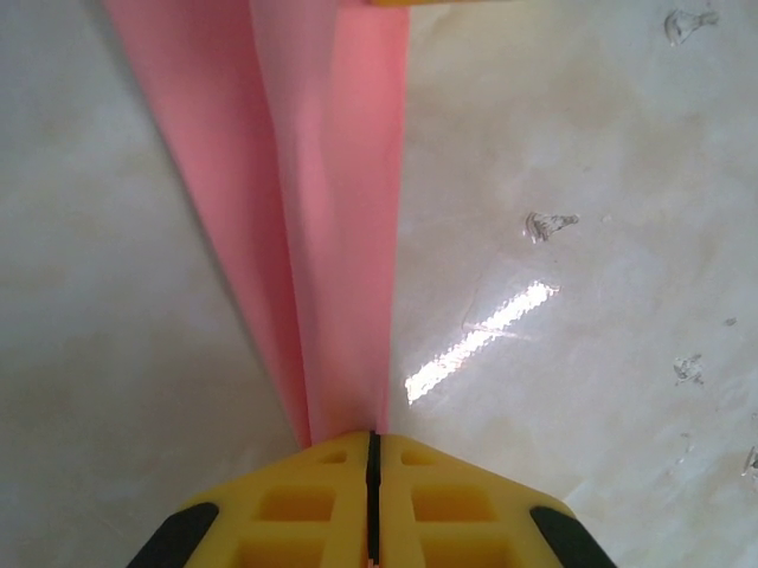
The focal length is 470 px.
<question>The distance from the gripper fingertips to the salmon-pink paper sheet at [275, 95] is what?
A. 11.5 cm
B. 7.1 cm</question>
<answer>B. 7.1 cm</answer>
